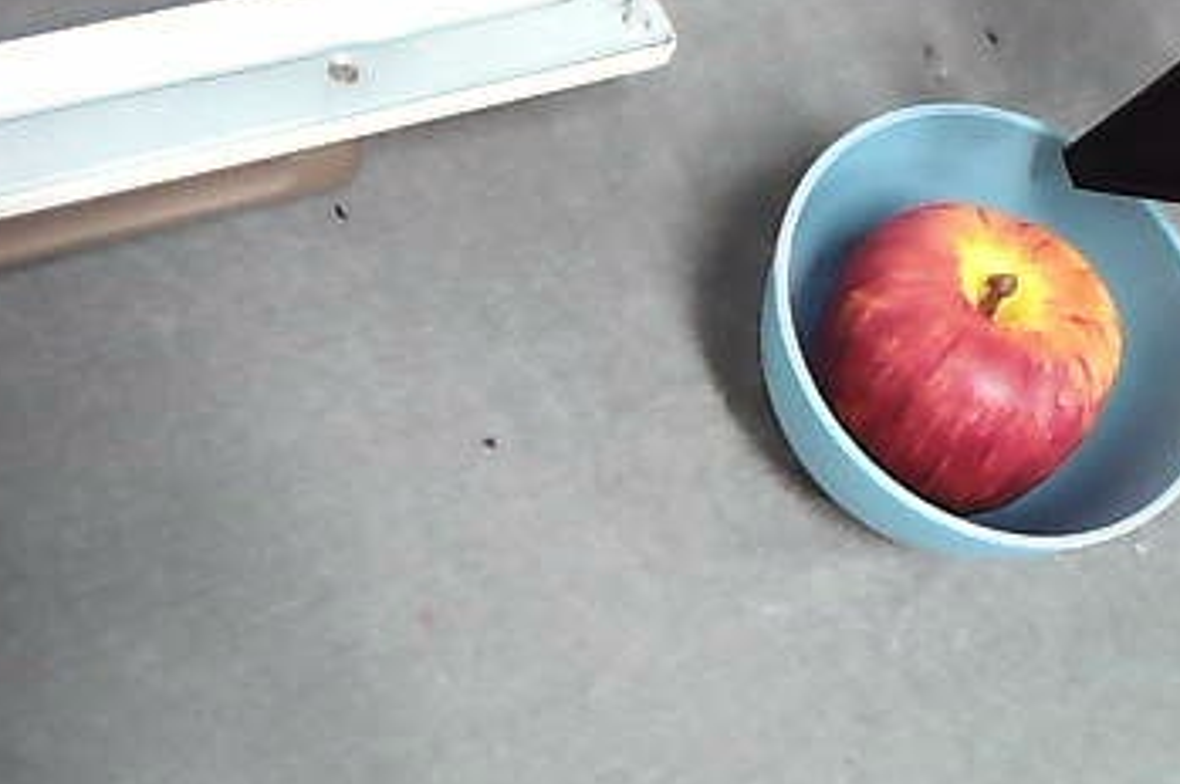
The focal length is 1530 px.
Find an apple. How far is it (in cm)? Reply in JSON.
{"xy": [968, 353], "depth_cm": 36.5}
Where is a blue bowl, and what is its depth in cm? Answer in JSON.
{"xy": [924, 153], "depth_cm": 40.3}
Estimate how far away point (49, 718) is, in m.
0.33
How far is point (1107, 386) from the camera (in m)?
0.38
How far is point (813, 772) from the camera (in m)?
0.38
